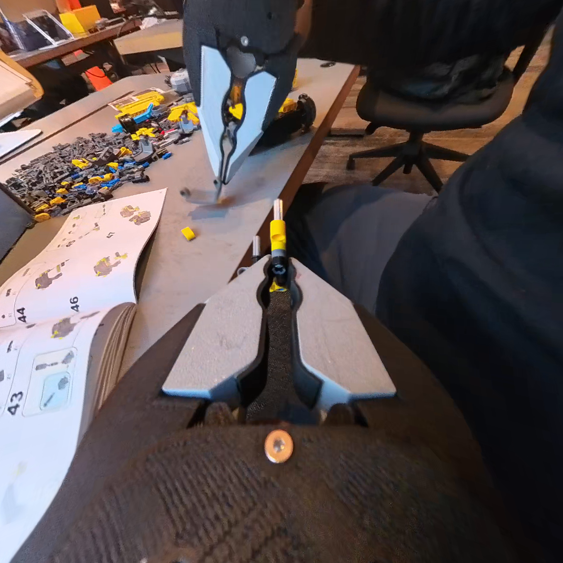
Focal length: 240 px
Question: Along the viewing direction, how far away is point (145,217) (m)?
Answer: about 0.271m

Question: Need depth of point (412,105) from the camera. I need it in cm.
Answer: about 86.6cm

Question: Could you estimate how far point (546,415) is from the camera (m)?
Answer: about 0.108m

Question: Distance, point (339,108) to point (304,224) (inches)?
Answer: about 9.8in

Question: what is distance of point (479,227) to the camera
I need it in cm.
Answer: about 14.9cm

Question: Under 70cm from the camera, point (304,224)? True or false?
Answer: true

